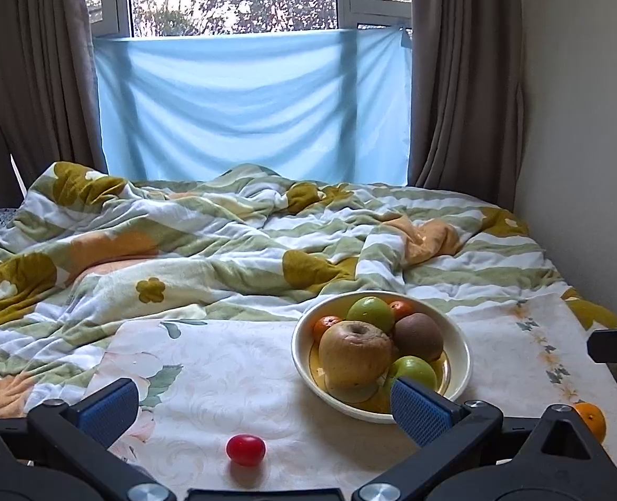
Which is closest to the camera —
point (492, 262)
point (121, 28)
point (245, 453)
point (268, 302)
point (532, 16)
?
point (245, 453)

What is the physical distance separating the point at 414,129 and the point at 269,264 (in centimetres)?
91.9

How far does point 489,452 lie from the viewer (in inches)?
3.38

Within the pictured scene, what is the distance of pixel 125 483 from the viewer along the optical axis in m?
0.057

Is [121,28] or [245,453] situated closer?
[245,453]

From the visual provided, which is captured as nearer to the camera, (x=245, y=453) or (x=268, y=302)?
(x=245, y=453)

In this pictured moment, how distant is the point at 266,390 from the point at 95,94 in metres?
1.364

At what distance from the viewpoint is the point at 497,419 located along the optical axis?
0.086 m

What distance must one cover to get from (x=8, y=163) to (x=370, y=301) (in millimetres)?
1596

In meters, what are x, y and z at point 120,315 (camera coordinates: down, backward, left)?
(0.128, -0.731, 0.382)

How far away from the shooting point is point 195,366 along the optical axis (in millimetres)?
404

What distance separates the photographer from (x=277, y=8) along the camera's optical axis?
51.93 inches

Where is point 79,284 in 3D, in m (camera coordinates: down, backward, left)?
(0.070, -0.801, 0.530)

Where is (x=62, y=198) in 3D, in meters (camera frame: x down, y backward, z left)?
(-0.172, -0.983, 0.711)

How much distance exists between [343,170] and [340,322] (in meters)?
1.302

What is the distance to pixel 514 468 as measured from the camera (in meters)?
0.062

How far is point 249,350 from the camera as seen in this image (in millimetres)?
430

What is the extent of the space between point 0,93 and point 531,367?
1830 millimetres

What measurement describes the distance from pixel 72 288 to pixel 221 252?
1.231ft

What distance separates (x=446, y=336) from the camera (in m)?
0.426

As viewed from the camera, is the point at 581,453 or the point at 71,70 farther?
the point at 71,70

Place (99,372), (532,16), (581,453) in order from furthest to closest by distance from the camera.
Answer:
(532,16)
(99,372)
(581,453)

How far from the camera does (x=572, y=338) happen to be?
0.436 meters
